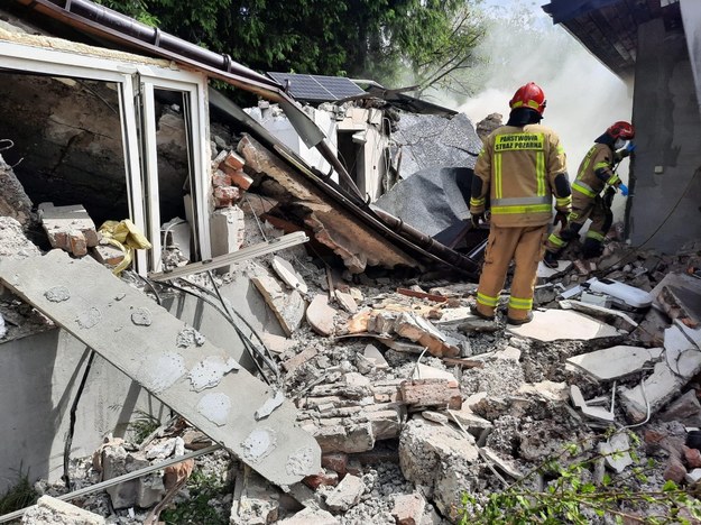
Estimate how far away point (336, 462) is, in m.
2.822
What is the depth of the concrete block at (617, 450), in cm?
296.7
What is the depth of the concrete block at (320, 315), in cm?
473.8
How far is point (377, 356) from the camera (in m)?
4.102
